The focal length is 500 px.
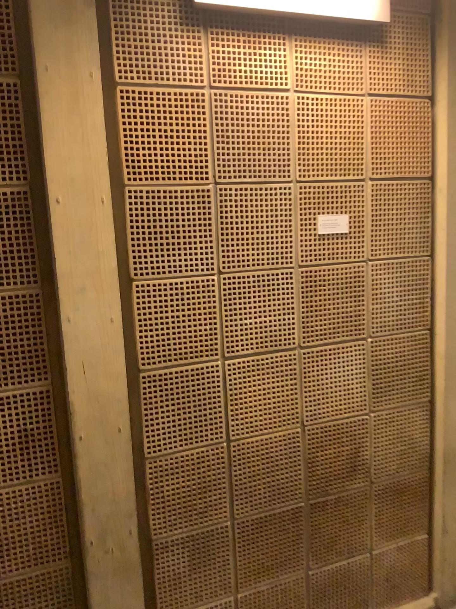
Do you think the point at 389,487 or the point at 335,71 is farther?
the point at 389,487

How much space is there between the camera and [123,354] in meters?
1.36

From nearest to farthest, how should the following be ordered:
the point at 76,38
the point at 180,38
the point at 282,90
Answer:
the point at 76,38 < the point at 180,38 < the point at 282,90

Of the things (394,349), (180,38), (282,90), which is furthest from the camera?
(394,349)

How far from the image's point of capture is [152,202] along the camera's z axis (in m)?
1.36

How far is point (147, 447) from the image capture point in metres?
1.44

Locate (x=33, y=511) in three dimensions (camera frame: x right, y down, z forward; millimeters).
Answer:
(-519, 552, 1337)

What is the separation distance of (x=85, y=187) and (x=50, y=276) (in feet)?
0.79

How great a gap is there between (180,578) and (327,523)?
515 mm

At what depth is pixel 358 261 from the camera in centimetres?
161

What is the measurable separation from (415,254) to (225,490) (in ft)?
3.22

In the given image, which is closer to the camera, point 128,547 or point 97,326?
point 97,326

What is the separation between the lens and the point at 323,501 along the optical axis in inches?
65.9

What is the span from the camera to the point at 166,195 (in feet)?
4.51

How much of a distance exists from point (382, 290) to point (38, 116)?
3.73ft

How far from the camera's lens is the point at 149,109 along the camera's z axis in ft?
4.36

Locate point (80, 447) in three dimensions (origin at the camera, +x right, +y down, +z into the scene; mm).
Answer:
(-394, 383, 1340)

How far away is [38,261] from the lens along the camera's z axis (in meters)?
1.28

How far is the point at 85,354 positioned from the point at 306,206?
771 mm

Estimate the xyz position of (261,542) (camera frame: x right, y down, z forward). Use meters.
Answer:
(0.10, 0.76, 1.61)

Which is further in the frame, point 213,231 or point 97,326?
point 213,231

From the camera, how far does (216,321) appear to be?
4.81 feet

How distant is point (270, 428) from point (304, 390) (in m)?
0.16
